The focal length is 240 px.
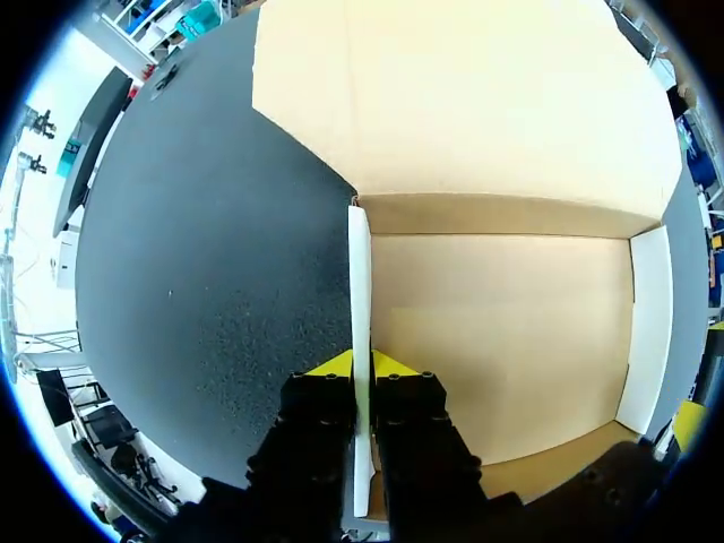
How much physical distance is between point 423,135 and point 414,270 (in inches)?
2.47

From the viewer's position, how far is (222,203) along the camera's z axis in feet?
0.44

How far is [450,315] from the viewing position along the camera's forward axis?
0.341 feet

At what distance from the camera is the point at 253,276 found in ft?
0.40

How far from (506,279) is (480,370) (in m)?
0.04

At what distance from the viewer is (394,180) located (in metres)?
0.08

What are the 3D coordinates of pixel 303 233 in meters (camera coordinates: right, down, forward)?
(-0.031, -0.017, 0.120)

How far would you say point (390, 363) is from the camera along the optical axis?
0.289ft

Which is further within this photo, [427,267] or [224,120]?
[224,120]

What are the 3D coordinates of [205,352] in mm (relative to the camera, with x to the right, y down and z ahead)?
(-103, 56, 123)

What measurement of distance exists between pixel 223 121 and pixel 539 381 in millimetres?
280

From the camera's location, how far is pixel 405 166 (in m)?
0.08

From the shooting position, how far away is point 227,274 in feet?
0.41

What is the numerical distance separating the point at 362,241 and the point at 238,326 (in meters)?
0.09

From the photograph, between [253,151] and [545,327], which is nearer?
[545,327]

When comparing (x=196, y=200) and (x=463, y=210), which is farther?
(x=196, y=200)

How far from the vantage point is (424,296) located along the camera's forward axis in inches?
4.24

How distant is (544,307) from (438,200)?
0.08 metres

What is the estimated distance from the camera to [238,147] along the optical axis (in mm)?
138

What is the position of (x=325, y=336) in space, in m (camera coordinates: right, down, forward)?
(-0.019, 0.035, 0.112)

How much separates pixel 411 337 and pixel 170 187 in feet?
0.72
